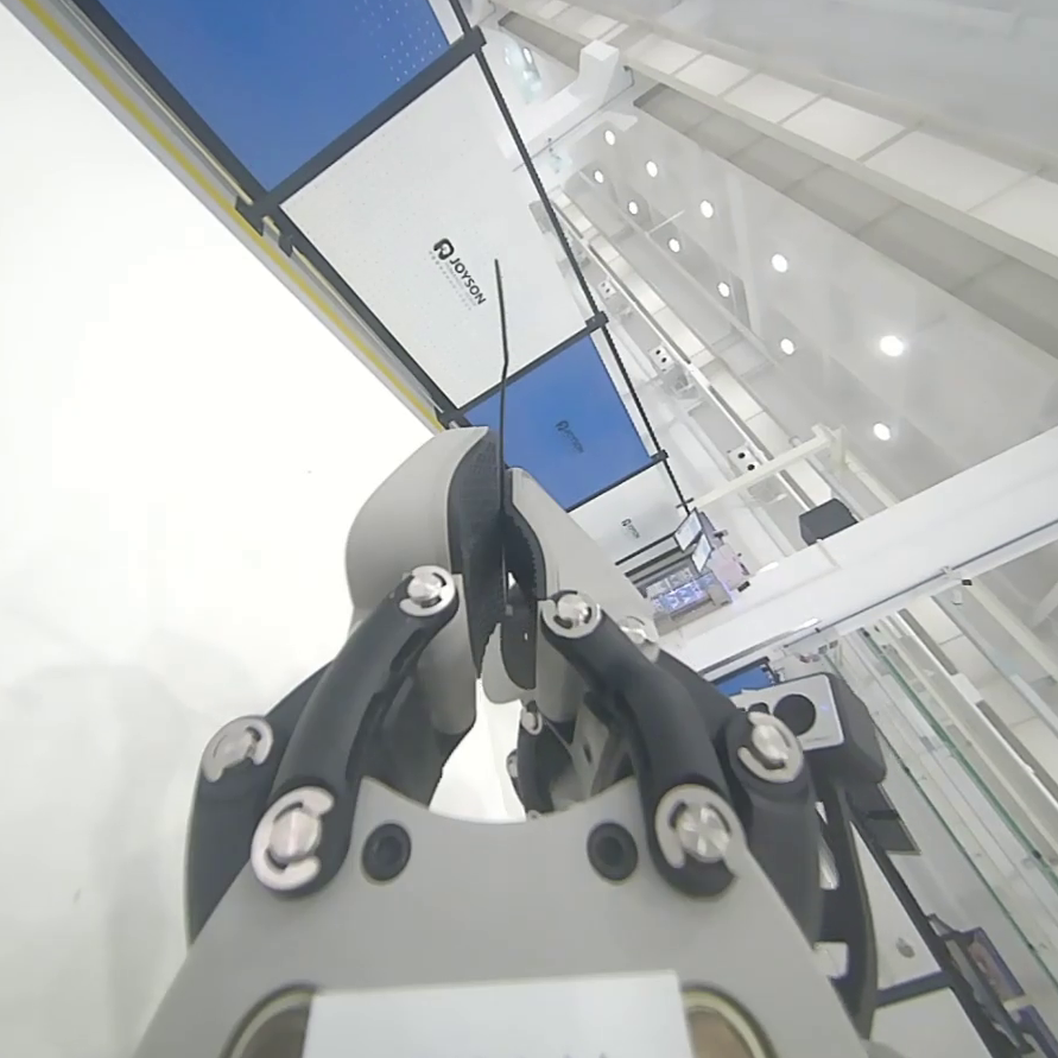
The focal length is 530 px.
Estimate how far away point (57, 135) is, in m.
0.285
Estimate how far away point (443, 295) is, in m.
2.445
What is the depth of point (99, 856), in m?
0.144
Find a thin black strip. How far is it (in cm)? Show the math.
Position in the image: (463, 50)
Edge pixels: (250, 215), (483, 34)
Size in pixels = √((483 − 250)² + (215 − 34)²) = 295 px
Physical size ≈ 103.0 cm
Distance = focal length × physical size / size in pixels = 530 × 103.0 / 295 = 185.1 cm
